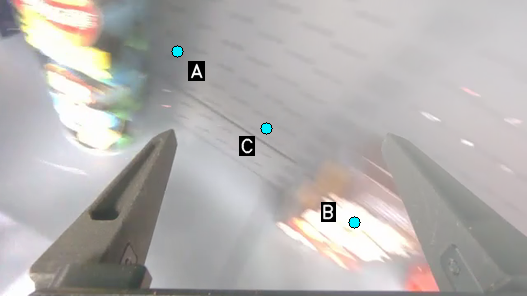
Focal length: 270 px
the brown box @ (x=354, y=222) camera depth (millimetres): 231
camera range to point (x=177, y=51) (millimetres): 240
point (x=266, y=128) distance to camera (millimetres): 264
